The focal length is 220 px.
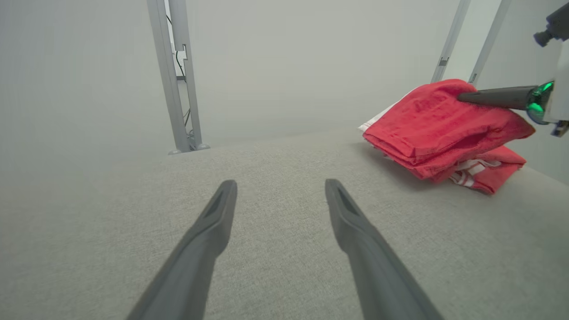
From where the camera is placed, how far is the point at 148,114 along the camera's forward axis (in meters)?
0.55

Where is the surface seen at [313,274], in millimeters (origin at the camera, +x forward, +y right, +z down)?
(174, 23, 92)

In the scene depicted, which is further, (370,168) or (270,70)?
(270,70)

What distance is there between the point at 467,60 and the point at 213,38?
98.1 cm

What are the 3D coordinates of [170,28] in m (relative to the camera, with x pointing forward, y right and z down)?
(0.502, -0.257, -0.297)

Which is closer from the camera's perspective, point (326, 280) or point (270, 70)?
point (326, 280)

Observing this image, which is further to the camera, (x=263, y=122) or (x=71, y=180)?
(x=263, y=122)

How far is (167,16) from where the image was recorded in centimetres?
48.8

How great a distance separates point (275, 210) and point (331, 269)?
0.08m

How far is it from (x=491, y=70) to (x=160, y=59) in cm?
113.1

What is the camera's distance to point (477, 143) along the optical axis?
0.936ft

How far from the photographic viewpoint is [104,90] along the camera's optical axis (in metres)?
0.49

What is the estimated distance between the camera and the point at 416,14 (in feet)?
2.52

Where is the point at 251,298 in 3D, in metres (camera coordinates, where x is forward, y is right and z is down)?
(0.155, -0.024, 0.101)

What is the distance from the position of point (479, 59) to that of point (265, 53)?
857 millimetres

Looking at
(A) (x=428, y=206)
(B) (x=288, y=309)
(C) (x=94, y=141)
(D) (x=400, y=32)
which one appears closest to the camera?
(B) (x=288, y=309)

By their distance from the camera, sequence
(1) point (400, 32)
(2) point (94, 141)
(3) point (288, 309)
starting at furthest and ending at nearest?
(1) point (400, 32) → (2) point (94, 141) → (3) point (288, 309)

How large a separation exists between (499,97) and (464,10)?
2.843 ft

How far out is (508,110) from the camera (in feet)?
0.90

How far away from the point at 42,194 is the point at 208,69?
0.44m

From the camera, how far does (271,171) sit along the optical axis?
1.011 ft

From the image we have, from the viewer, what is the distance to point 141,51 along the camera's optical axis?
19.23 inches

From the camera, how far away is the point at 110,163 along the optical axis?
0.56 metres
